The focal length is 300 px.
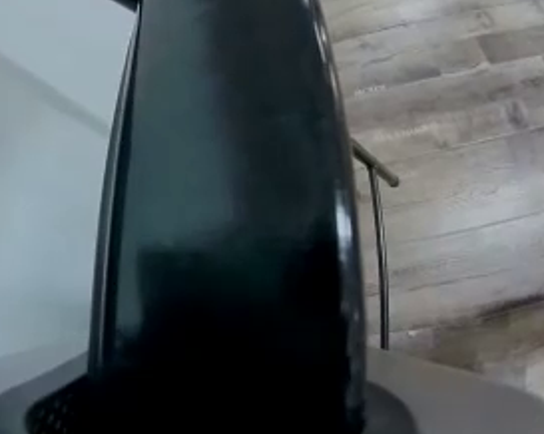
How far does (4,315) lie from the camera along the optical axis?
0.167m

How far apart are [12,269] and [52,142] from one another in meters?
0.120

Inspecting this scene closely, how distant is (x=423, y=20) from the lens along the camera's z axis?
2.414 feet

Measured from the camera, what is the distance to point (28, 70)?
0.188 metres

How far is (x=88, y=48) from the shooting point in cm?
25.5

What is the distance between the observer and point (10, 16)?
0.533 ft

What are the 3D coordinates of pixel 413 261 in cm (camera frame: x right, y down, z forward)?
(32.0, 10.4, 69.0)

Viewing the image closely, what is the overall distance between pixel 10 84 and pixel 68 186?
4.23 inches

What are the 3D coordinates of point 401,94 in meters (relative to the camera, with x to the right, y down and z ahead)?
(0.342, -0.299, 0.736)

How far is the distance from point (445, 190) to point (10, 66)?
809 millimetres

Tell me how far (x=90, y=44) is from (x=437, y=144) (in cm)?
74.3

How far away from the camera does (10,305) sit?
0.568 feet

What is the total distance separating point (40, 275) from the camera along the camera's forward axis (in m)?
0.203

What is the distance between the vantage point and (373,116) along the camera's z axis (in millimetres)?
752

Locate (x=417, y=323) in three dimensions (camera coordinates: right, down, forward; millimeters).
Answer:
(329, 238, 671)

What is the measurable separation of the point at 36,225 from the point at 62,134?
9.2cm

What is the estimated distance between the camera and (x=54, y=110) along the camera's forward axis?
0.218 m

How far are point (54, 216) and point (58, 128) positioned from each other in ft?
0.277
